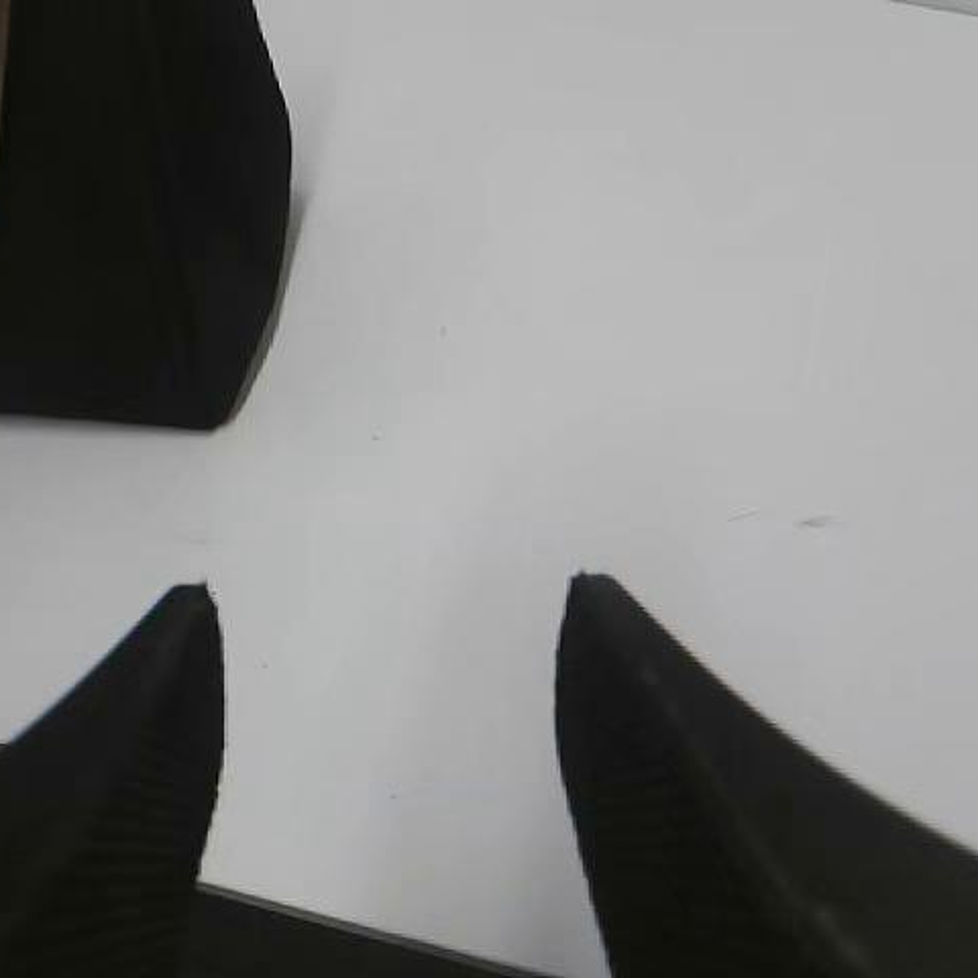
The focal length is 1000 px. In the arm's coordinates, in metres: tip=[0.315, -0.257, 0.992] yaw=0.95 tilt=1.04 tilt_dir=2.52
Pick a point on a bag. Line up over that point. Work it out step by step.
Bag: at (41, 184)
Where the gripper would land: (381, 957)
Gap right in the picture ~ -0.110 m
Gap up in the picture ~ 0.211 m
Picture right, in the arm's axes = (cos(yaw), sin(yaw)) = (cos(0.95), sin(0.95)) = (0.582, 0.813)
Picture up, in the arm's axes = (-sin(yaw), cos(yaw)) = (-0.813, 0.582)
Move = gap right * picture right + gap up * picture up = -0.110 * (0.582, 0.813) + 0.211 * (-0.813, 0.582) = (-0.236, 0.033) m
Goal = tip + move = (0.315, -0.257) + (-0.236, 0.033) = (0.079, -0.224) m
Distance to move = sqrt((-0.236)**2 + 0.033**2) = 0.238 m
Lined up already (within 0.02 m)? 0.238 >= 0.02, so no
